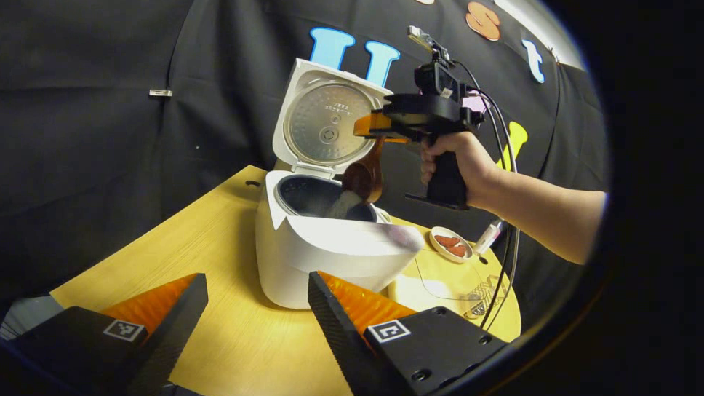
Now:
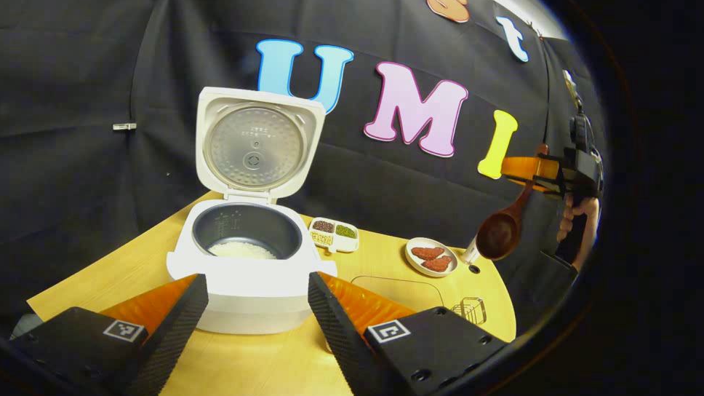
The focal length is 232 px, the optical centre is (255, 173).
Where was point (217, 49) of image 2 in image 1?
[269, 29]
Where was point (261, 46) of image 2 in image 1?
[315, 32]
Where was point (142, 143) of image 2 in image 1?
[175, 112]
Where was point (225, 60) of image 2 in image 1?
[276, 41]
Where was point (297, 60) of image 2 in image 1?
[348, 51]
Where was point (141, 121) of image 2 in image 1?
[177, 89]
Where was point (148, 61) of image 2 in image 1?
[194, 31]
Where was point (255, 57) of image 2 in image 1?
[308, 42]
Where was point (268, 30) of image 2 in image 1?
[323, 19]
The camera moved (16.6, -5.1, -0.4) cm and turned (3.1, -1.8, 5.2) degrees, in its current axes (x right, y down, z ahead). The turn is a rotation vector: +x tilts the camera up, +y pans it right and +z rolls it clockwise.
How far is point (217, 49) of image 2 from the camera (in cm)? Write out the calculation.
Same point in image 1: (269, 29)
Lens distortion: too large to triangulate
Depth ≈ 75.9 cm
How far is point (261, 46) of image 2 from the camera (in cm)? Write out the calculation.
Same point in image 1: (315, 32)
Lens distortion: too large to triangulate
Depth ≈ 71.1 cm
